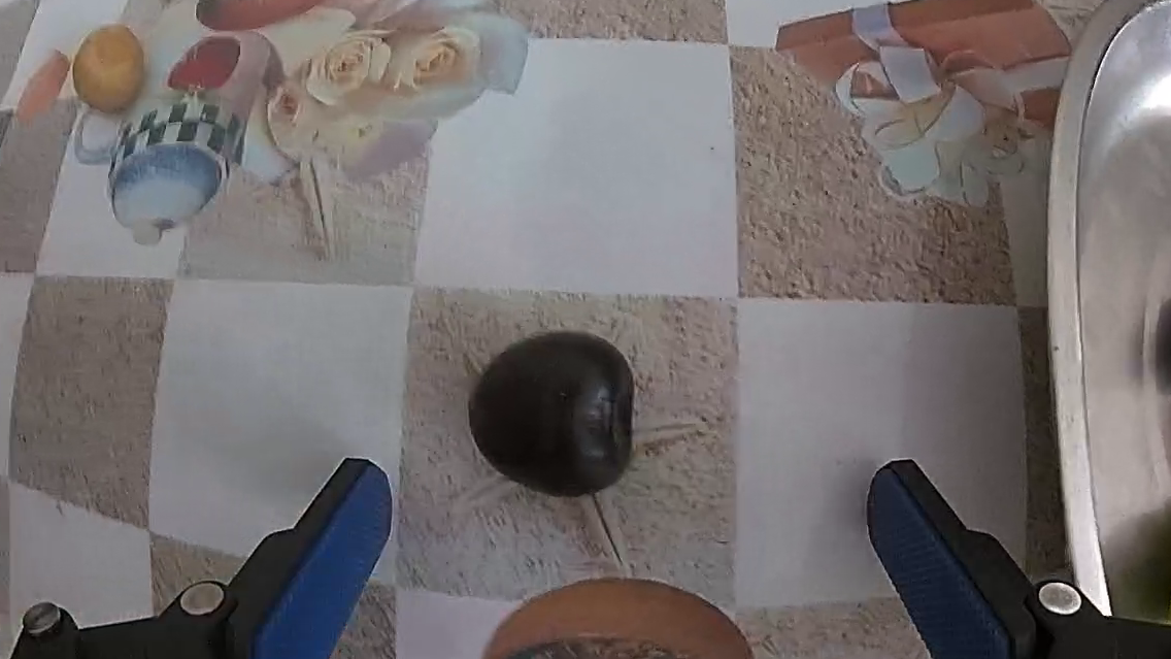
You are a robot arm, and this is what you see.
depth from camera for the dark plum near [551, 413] 10.0 centimeters
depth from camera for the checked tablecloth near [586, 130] 13.5 centimeters
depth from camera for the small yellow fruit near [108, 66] 12.5 centimeters
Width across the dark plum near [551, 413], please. 2.8 centimeters
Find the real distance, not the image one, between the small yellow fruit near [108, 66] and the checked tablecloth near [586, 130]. 14.0 centimeters
